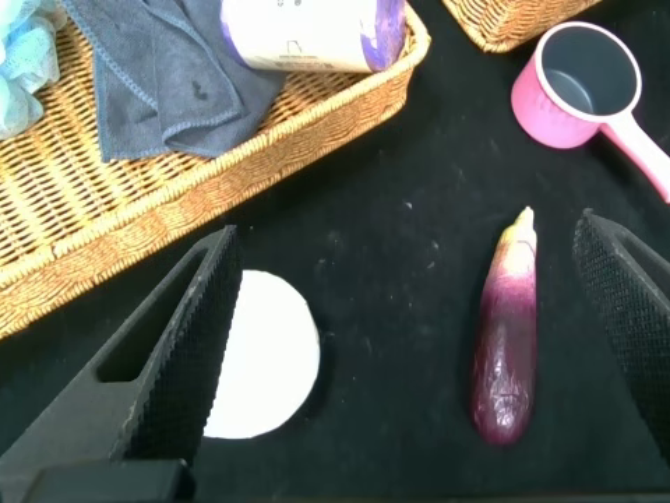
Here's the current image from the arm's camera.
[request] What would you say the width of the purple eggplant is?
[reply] 36 millimetres.
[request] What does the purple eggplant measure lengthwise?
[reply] 150 millimetres.
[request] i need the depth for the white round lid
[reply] 279 millimetres.
